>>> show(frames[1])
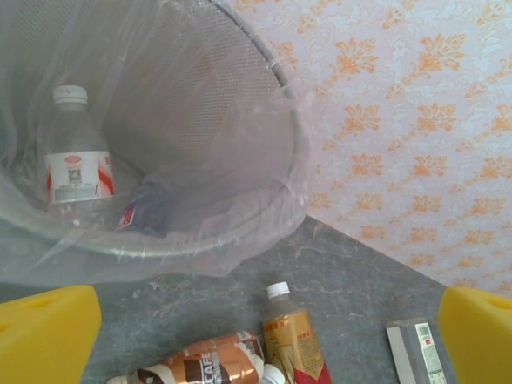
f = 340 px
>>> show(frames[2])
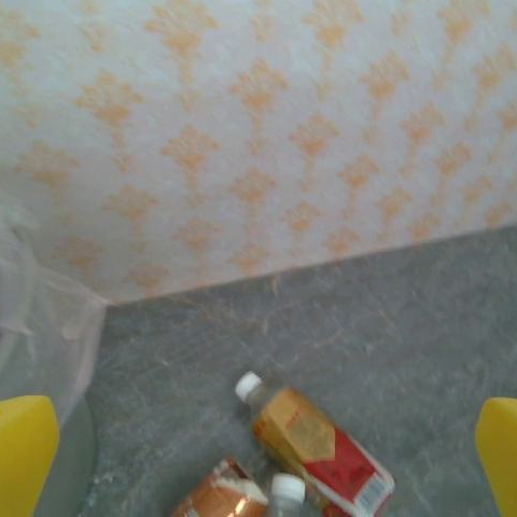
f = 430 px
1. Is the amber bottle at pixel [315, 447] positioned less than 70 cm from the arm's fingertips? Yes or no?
Yes.
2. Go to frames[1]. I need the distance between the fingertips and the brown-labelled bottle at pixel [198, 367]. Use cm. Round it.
That's about 32 cm.
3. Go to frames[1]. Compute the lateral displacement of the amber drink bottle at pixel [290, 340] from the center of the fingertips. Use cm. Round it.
Approximately 3 cm to the right.
